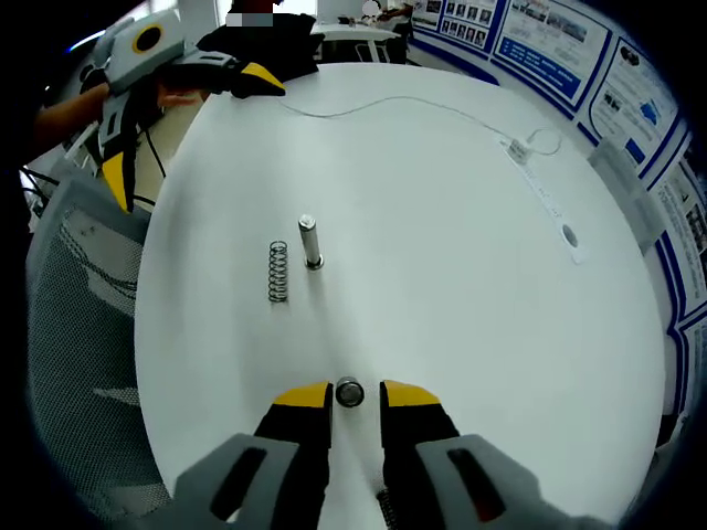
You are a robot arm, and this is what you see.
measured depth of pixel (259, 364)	16.1 cm.
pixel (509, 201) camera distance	25.8 cm.
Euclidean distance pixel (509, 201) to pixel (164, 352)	43.8 cm.
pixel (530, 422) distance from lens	14.5 cm.
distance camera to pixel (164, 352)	15.3 cm.
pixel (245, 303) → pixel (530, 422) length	29.4 cm.
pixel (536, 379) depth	16.3 cm.
